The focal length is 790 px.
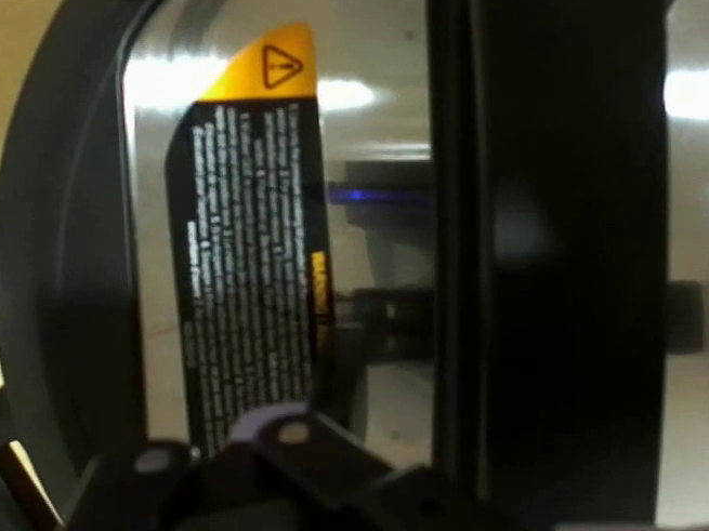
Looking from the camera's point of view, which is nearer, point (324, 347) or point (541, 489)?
point (541, 489)

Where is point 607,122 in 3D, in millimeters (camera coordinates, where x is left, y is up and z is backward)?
(-42, 24, -129)

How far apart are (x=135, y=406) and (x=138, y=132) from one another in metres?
0.061

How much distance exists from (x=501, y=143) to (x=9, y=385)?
0.440 ft

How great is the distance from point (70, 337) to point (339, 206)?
6.8cm

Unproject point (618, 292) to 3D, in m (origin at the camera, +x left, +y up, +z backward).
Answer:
(-0.044, -0.004, -0.129)

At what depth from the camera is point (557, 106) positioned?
0.129 metres

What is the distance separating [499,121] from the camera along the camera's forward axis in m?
0.128

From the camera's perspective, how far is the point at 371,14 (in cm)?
16.8

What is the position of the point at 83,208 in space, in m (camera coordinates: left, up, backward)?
(0.058, 0.012, -0.179)

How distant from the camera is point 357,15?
16.9 centimetres

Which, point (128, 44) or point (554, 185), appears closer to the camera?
point (554, 185)

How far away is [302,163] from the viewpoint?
0.564 ft

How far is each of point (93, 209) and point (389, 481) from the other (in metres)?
0.108

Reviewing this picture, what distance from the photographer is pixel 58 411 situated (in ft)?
0.616

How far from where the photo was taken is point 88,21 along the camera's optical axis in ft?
0.581

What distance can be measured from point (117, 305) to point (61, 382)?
2.3 centimetres

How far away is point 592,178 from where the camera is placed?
5.07 inches

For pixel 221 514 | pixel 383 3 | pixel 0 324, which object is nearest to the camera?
pixel 221 514

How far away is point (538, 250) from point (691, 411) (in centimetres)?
7.7

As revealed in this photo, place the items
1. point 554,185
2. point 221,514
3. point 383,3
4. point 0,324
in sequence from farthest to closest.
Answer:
point 0,324 > point 383,3 > point 554,185 > point 221,514

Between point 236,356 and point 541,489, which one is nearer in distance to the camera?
point 541,489

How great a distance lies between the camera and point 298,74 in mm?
171
